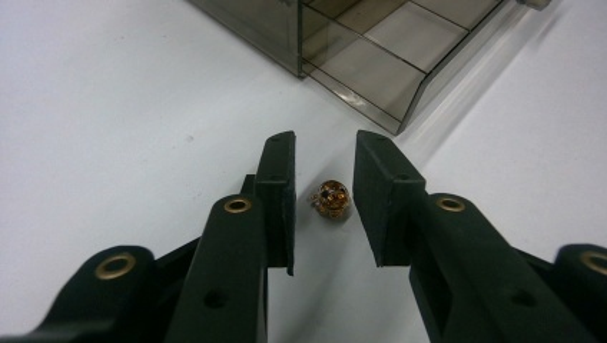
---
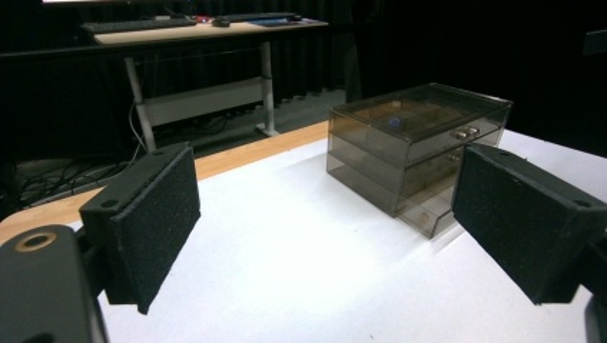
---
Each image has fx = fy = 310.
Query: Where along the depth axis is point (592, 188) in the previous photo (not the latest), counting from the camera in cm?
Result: ~11.4 centimetres
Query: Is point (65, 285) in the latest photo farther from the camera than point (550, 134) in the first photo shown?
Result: no
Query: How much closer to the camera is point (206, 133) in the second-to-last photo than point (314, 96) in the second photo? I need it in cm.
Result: 263.8 centimetres
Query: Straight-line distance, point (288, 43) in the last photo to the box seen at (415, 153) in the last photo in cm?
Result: ~221.6 centimetres
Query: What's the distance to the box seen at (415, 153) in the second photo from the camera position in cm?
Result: ~34.6 centimetres
